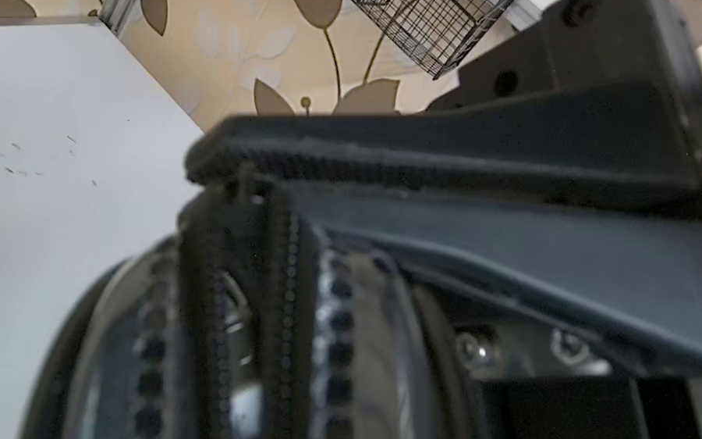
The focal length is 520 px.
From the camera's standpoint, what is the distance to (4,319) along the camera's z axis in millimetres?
410

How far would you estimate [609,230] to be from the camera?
0.095 meters

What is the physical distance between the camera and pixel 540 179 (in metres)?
0.095

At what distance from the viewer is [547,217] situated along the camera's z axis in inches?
3.67

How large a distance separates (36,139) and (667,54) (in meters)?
0.606

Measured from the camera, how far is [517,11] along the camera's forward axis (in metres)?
0.639

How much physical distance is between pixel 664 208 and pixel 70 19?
34.12 inches

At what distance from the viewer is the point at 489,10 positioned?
60.5 cm

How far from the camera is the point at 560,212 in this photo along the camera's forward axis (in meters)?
0.095

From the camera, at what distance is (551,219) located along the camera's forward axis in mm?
93

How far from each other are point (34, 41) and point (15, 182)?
0.257m

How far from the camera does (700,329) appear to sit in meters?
0.095

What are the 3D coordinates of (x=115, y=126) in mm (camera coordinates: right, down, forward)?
(-315, -117, 649)

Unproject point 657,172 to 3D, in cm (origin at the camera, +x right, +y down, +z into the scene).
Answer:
(5.2, -0.8, 10.0)

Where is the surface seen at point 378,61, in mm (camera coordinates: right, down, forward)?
(34, -210, 731)
